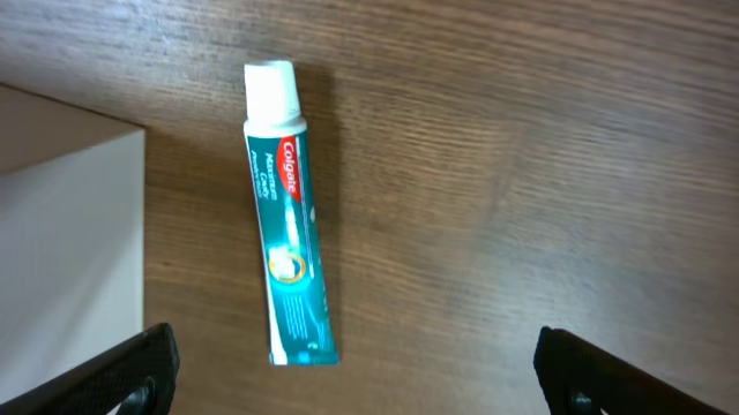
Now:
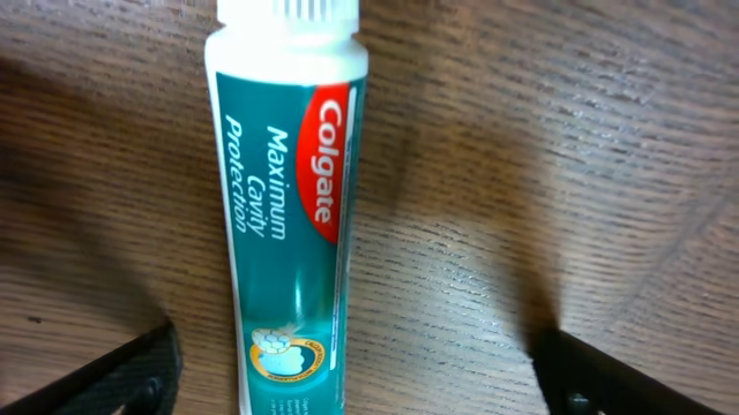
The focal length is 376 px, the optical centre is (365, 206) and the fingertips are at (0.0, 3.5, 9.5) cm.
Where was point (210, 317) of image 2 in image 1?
[252, 259]
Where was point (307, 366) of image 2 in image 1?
[297, 272]
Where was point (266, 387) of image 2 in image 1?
[278, 287]
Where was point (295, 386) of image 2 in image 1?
[293, 285]
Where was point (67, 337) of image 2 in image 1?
[180, 275]
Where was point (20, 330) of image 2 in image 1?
[159, 271]
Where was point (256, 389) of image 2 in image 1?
[274, 288]
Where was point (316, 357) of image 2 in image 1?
[301, 267]
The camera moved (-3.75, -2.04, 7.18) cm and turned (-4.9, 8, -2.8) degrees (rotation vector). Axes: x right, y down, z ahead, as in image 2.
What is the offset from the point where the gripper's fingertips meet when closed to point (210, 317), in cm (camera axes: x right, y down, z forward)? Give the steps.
Same point in image 1: (252, 259)
Lens distortion: small
With the camera's turn undone = (252, 259) rotated by (4.9, -8, 2.8) degrees = (191, 221)
Parallax in y = 221 - 317 = -96 px
Pixels from centre = 221 - 206 = 15 px
Depth = (focal length · move down - pixels from centre · move ahead) / parallax = (376 · (-2.04) - 15 · 7.18) / (-96) = (-767.04 - 107.7) / (-96) = -874.74 / (-96) = 9.1 cm
Right of the camera = (x - centre x) · depth / focal length = (210 - 365) · 9.1 / 376 = -3.8 cm
Down from the camera = (y - centre y) · depth / focal length = (317 - 206) · 9.1 / 376 = 2.7 cm
From the fingertips = (right, down, depth) - fingertips = (-3.8, 2.7, 9.1) - (0.0, 3.5, 9.5) = (-3.8, -0.8, -0.4) cm
Is that point where the fingertips would close? maybe
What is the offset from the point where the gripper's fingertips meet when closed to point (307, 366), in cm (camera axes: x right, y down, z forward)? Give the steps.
Same point in image 1: (297, 272)
Lens distortion: small
With the camera's turn undone = (297, 272) rotated by (4.9, -8, 2.8) degrees = (240, 236)
Parallax in y = 236 - 366 = -130 px
Pixels from centre = 236 - 206 = 30 px
Depth = (focal length · move down - pixels from centre · move ahead) / parallax = (376 · (-2.04) - 30 · 7.18) / (-130) = (-767.04 - 215.4) / (-130) = -982.44 / (-130) = 7.6 cm
Right of the camera = (x - centre x) · depth / focal length = (307 - 365) · 7.6 / 376 = -1.2 cm
Down from the camera = (y - centre y) · depth / focal length = (366 - 206) · 7.6 / 376 = 3.2 cm
From the fingertips = (right, down, depth) - fingertips = (-1.2, 3.2, 7.6) - (0.0, 3.5, 9.5) = (-1.2, -0.3, -1.9) cm
Is that point where the fingertips would close? maybe
